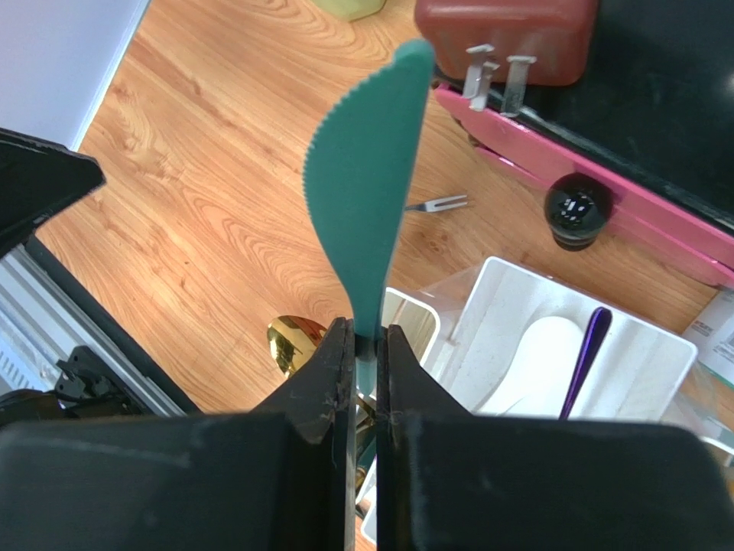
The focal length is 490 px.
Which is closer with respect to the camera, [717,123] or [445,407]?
[445,407]

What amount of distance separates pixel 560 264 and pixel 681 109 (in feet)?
0.645

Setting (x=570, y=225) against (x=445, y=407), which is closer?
(x=445, y=407)

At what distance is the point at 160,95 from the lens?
1.722 feet

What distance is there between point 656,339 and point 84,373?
550mm

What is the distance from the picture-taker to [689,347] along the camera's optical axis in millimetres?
256

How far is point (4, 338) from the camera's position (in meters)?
0.609

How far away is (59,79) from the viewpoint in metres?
0.561

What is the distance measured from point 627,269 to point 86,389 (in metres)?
0.546

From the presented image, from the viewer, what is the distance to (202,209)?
0.501 m

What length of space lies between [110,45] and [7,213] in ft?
1.552

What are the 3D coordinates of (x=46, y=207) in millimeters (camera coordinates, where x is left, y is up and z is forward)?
(124, 27, 191)

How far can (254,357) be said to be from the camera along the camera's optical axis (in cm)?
47.6

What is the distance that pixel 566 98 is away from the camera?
0.200m

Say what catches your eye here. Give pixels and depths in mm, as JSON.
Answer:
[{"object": "gold spoon", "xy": [294, 341], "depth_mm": 267}, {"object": "green serrated plastic knife", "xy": [361, 195], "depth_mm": 98}, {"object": "white ceramic spoon", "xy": [534, 362], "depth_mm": 373}, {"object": "purple spoon", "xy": [587, 352], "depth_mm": 298}]

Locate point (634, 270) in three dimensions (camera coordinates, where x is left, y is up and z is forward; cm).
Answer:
(-19.4, 0.4, 35.4)

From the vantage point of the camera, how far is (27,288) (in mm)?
595

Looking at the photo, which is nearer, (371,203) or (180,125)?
(371,203)
